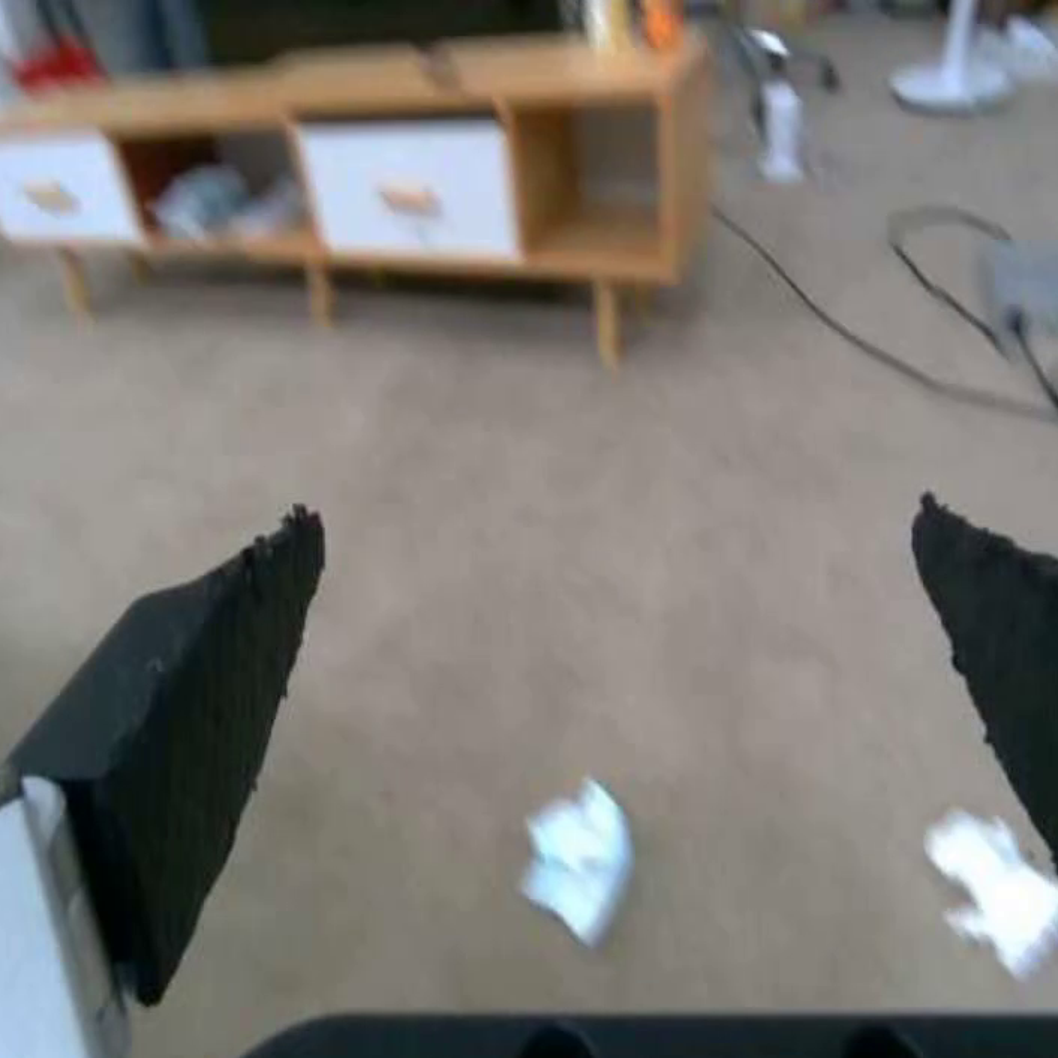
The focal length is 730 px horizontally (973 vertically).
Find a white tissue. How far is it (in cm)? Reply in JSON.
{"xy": [576, 878], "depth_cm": 72.5}
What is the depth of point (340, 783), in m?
0.856
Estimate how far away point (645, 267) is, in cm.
130.1
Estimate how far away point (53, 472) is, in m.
1.408
